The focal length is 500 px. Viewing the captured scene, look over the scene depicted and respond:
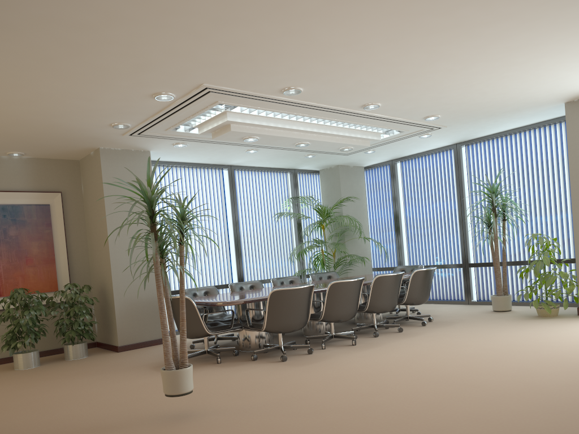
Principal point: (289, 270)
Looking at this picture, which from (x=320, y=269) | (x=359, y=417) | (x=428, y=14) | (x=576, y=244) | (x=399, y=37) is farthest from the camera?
(x=320, y=269)

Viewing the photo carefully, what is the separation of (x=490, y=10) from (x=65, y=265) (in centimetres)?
669

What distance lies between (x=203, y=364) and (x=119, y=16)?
380cm

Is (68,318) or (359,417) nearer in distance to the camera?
(359,417)

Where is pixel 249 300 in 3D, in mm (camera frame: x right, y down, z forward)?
(-472, 359, 5904)

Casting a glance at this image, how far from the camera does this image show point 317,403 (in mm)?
4043

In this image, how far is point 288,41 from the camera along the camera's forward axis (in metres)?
4.27

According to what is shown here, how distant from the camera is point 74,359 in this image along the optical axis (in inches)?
280

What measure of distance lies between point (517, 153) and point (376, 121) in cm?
307

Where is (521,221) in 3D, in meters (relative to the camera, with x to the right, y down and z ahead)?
(4.04, -0.84, 8.70)

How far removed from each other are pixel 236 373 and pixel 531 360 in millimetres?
2977

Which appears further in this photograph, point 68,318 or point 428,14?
point 68,318

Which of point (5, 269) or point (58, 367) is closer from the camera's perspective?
point (58, 367)

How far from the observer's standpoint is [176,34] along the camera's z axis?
396cm

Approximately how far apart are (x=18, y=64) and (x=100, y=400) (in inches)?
121

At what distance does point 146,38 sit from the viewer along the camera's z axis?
157 inches

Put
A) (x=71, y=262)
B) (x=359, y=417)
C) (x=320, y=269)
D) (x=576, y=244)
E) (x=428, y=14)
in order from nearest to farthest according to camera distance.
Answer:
(x=359, y=417) < (x=428, y=14) < (x=576, y=244) < (x=71, y=262) < (x=320, y=269)

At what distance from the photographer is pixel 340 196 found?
34.7 ft

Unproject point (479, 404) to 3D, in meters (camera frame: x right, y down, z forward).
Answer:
(1.40, 0.99, 3.67)

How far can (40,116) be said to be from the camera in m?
5.68

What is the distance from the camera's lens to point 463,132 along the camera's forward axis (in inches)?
333

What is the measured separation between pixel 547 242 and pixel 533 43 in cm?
330

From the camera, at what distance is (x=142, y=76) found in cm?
477
